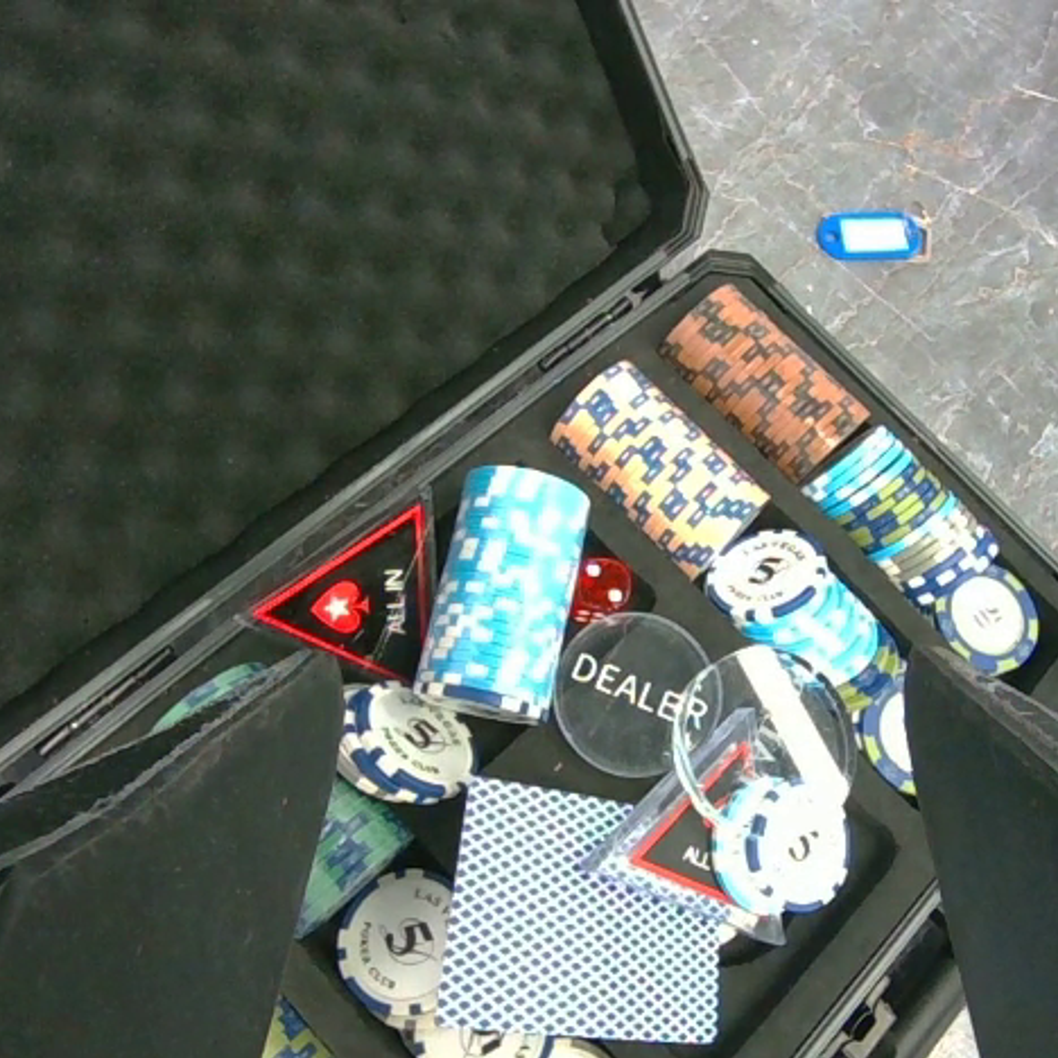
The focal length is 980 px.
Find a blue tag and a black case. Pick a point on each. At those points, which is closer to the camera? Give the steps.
Blue tag: at (857, 236), depth: about 43.7 cm
Black case: at (139, 276), depth: about 27.2 cm
Comparison: 27.2 < 43.7
Closer to the camera: black case
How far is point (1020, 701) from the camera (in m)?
0.12
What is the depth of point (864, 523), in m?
0.33
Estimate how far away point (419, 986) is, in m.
0.27
